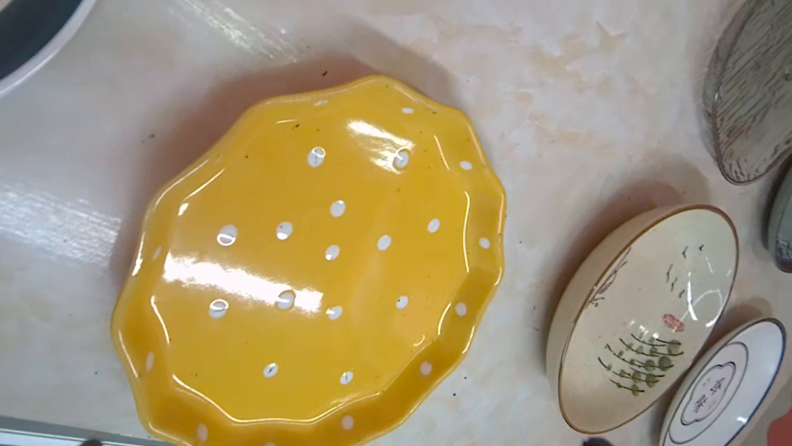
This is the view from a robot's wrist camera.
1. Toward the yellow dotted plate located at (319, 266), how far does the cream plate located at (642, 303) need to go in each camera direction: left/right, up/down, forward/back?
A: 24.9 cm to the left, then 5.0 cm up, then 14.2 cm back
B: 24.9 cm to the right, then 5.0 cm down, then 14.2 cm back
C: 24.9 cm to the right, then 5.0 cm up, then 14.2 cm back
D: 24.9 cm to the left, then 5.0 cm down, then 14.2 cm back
A: 24.9 cm to the left, then 5.0 cm up, then 14.2 cm back
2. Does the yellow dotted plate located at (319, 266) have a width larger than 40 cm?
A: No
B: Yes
A: No
